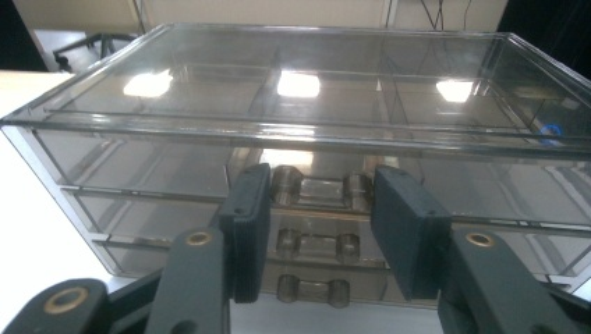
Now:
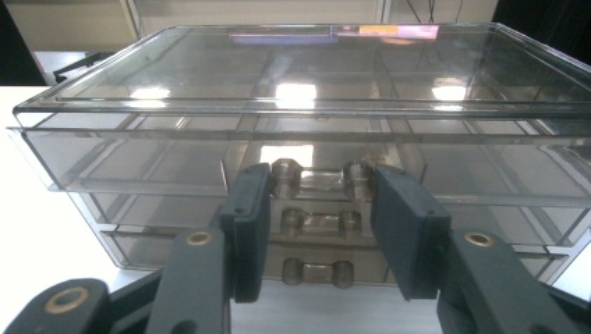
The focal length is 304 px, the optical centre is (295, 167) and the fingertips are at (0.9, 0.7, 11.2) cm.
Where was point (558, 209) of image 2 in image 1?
[565, 239]
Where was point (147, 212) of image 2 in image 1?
[138, 222]
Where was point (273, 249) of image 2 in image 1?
[269, 267]
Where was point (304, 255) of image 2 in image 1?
[300, 273]
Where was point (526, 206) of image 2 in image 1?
[531, 235]
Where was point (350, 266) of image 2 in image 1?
[346, 286]
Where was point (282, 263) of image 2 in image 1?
[277, 279]
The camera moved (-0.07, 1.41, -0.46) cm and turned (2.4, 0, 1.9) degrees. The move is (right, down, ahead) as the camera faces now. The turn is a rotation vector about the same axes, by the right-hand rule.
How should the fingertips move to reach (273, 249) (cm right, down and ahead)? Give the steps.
Same point in image 1: (269, 267)
Lens distortion: small
Without the rotation = (269, 267) rotated by (-2.4, 0, -1.9) degrees = (272, 282)
Parallax in y = 282 − 249 = 33 px
Pixels from centre = 282 − 167 = 115 px
Depth = (focal length × move down − pixels from centre × move ahead) ÷ parallax = (304 × 1.41 − 115 × (-0.46)) ÷ 33 = (428.64 − (-52.9)) ÷ 33 = 481.54 ÷ 33 = 14.6 cm
Right of the camera = (x − centre x) × depth ÷ focal length = (273 − 295) × 14.6 ÷ 304 = -1.1 cm
Down from the camera = (y − centre y) × depth ÷ focal length = (249 − 167) × 14.6 ÷ 304 = 3.9 cm
Offset = (right, down, depth) − fingertips = (-1.1, 3.9, 14.6) − (0.9, 0.7, 11.2) = (-2.0, 3.2, 3.4) cm
If I closed now, would that point be between the fingertips? no
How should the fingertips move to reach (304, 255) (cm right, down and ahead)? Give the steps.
Same point in image 1: (300, 273)
Lens distortion: small
Without the rotation = (300, 273) rotated by (-2.4, 0, -1.9) degrees = (304, 287)
Parallax in y = 287 − 255 = 32 px
Pixels from centre = 287 − 167 = 120 px
Depth = (focal length × move down − pixels from centre × move ahead) ÷ parallax = (304 × 1.41 − 120 × (-0.46)) ÷ 32 = (428.64 − (-55.2)) ÷ 32 = 483.84 ÷ 32 = 15.1 cm
Right of the camera = (x − centre x) × depth ÷ focal length = (304 − 295) × 15.1 ÷ 304 = 0.4 cm
Down from the camera = (y − centre y) × depth ÷ focal length = (255 − 167) × 15.1 ÷ 304 = 4.4 cm
Offset = (right, down, depth) − fingertips = (0.4, 4.4, 15.1) − (0.9, 0.7, 11.2) = (-0.5, 3.7, 3.9) cm
If I closed now, would that point be between the fingertips? no
